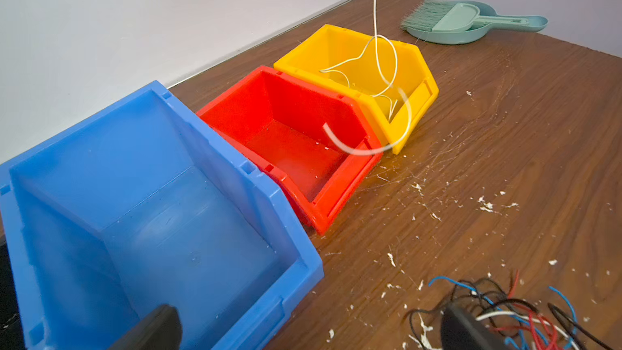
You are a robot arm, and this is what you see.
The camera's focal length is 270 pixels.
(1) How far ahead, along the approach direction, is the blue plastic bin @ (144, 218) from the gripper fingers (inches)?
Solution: About 7.5 in, forward only.
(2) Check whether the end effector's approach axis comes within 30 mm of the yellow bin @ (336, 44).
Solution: No.
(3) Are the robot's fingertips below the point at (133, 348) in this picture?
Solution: No.
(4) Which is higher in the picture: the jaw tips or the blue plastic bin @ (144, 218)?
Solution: In the picture, the blue plastic bin @ (144, 218) appears higher than the jaw tips.
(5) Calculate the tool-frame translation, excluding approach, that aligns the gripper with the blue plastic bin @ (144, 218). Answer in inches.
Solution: You'd move 7.4 in left and 4.6 in down.
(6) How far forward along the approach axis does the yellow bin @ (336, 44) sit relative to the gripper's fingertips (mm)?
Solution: 380 mm more.
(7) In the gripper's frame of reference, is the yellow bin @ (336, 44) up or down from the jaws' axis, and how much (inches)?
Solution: It's 1.7 in up.
